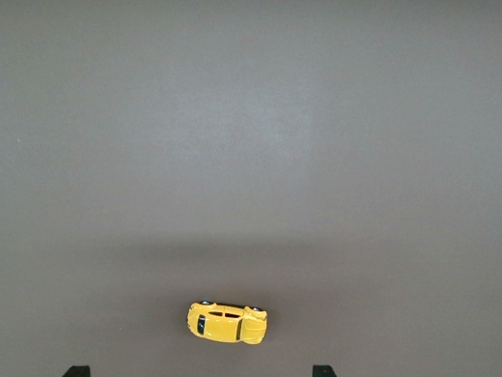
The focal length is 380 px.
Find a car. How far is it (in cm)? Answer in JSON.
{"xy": [228, 323], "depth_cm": 47.9}
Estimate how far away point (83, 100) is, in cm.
48.0
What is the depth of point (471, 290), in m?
0.51
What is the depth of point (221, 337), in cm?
48.3
